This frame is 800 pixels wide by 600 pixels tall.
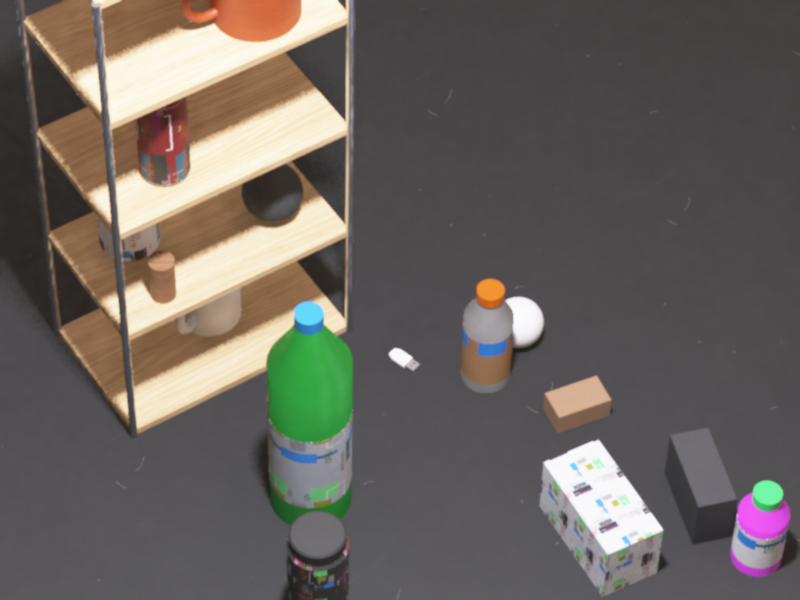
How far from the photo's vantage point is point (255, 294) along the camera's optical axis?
332.4 centimetres

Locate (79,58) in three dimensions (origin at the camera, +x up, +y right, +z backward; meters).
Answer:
(0.237, -0.315, -2.879)

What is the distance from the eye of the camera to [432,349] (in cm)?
328.8

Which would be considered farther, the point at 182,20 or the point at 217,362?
the point at 217,362

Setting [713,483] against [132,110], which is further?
[713,483]

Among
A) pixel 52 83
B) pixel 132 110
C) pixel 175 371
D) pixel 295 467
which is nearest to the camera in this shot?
pixel 132 110

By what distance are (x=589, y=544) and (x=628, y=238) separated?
1.568ft

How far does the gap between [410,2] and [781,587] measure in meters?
0.952

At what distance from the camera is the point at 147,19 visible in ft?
9.562

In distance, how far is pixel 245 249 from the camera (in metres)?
3.153

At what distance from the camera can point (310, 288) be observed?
333.1 centimetres

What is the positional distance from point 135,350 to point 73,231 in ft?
0.579

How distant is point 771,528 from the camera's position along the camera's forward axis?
3038mm

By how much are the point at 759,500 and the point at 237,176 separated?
63.3 centimetres

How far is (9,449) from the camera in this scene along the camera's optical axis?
318.9 cm

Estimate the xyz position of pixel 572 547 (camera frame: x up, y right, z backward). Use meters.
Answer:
(-0.262, 0.183, -3.106)

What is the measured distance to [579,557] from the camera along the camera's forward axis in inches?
121.96
